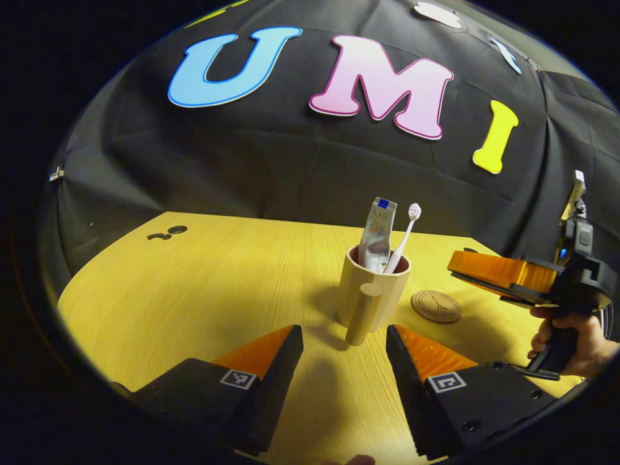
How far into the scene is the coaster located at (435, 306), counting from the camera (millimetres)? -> Around 263 mm.
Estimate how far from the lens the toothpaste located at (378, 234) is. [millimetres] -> Approximately 214 mm.
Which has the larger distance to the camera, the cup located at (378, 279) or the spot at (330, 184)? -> My answer is the spot at (330, 184).
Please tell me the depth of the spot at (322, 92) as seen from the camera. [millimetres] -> Looks like 366 mm.
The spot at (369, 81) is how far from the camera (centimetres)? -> Estimated at 34.2 cm.
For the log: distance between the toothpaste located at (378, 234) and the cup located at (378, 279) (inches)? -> Straight line: 2.2 in.
